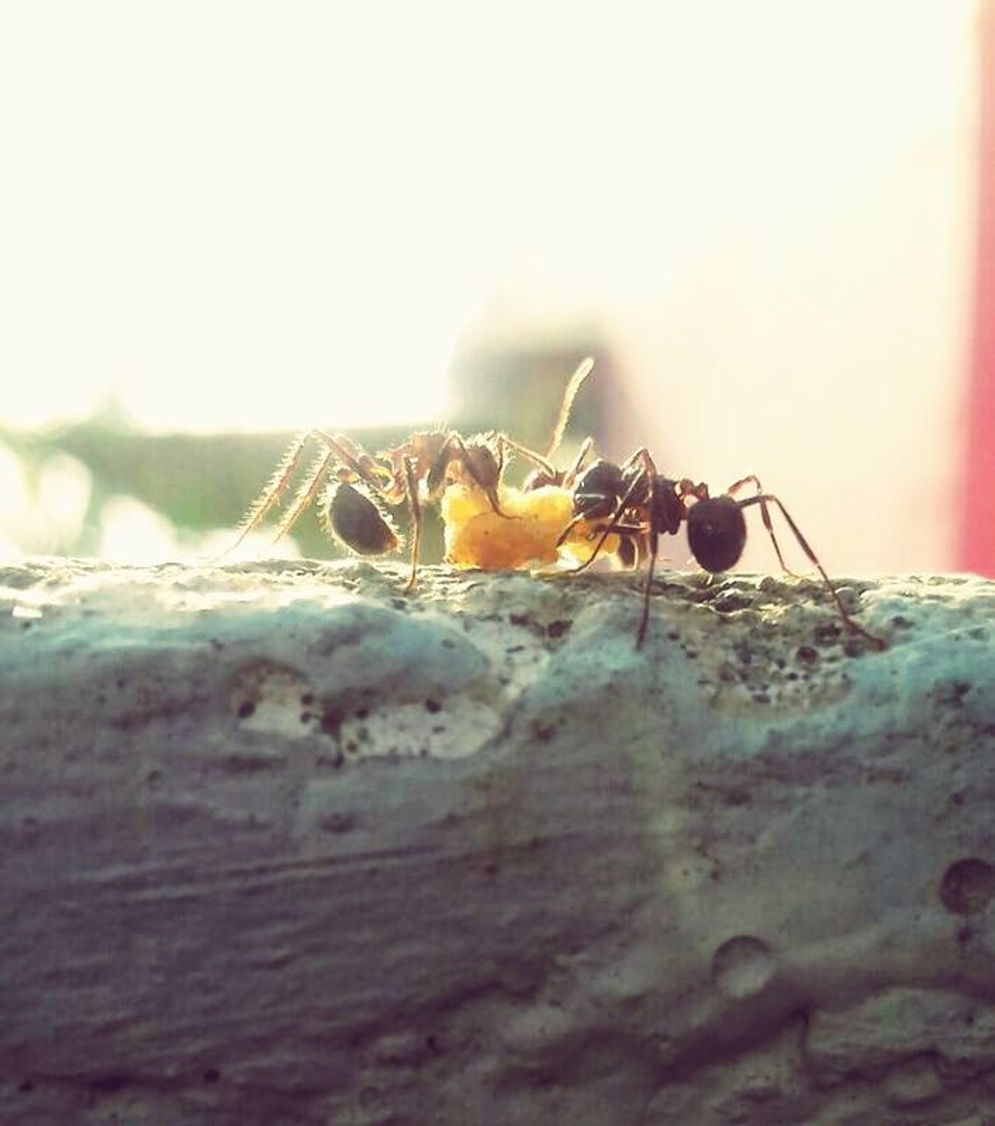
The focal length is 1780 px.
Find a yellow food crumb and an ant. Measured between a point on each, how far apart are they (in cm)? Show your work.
Yellow food crumb: pixel (514, 528), depth ≈ 5.4 cm
Ant: pixel (394, 480), depth ≈ 5.6 cm
Gap in the image plane ≈ 0.4 cm
Depth gap = 5.6 - 5.4 = 0.2 cm
Total distance = sqrt(gap in the image plane^2 + depth gap^2) = sqrt(0.4^2 + 0.2^2) = 0.4 cm
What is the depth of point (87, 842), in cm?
4.0
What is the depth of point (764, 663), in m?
0.043
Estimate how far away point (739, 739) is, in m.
0.042
